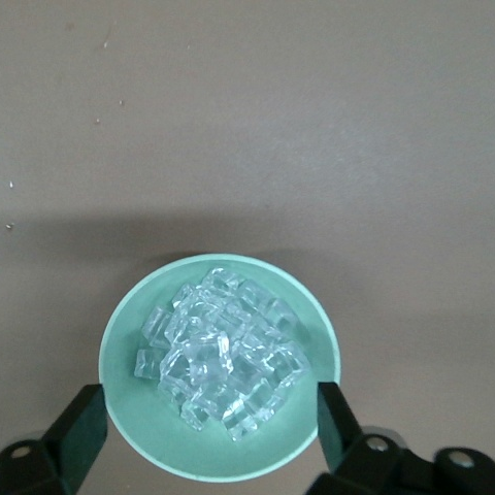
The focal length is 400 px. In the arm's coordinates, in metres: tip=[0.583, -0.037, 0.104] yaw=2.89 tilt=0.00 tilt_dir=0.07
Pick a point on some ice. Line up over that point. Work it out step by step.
Ice: at (220, 351)
Going straight down, the gripper lands at: (219, 329)
Offset right in the image ≈ 0.001 m
Offset up in the image ≈ -0.014 m
Image right, in the arm's axes = (cos(yaw), sin(yaw)) = (cos(2.89), sin(2.89)) = (-0.969, 0.249)
Image up, in the arm's axes = (-sin(yaw), cos(yaw)) = (-0.249, -0.969)
Move = offset right × image right + offset up × image up = 0.001 × (-0.969, 0.249) + (-0.014) × (-0.249, -0.969) = (0.003, 0.014) m
New position = tip + move = (0.583, -0.037) + (0.003, 0.014) = (0.586, -0.023) m
Distance to move = √(0.003² + 0.014²) = 0.014 m
Lined up before moving (within 0.02 m)? 0.014 < 0.02, so yes
